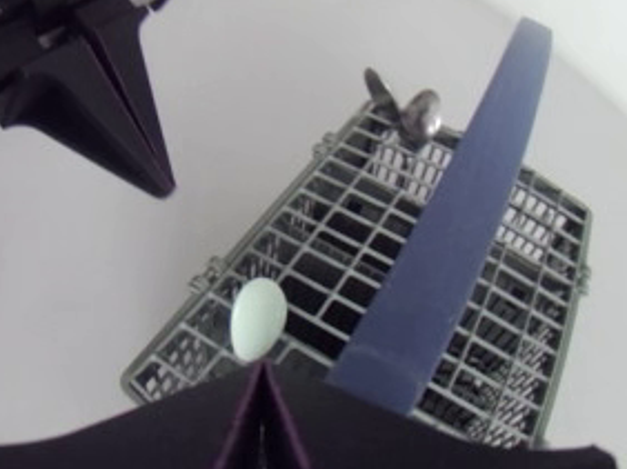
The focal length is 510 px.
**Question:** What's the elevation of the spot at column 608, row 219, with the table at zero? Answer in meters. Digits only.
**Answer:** 0.000

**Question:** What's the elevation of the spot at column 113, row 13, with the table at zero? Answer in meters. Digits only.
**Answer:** 0.194

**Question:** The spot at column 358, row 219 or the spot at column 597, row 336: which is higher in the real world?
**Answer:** spot at column 358, row 219

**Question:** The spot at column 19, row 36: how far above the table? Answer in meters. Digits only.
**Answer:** 0.202

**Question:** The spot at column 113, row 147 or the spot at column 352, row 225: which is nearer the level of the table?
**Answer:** spot at column 352, row 225

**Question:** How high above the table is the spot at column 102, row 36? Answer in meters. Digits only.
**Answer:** 0.191

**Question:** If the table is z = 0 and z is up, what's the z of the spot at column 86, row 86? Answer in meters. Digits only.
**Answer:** 0.181

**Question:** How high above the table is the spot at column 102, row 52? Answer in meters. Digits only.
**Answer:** 0.186

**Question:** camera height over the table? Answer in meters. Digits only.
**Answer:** 0.289

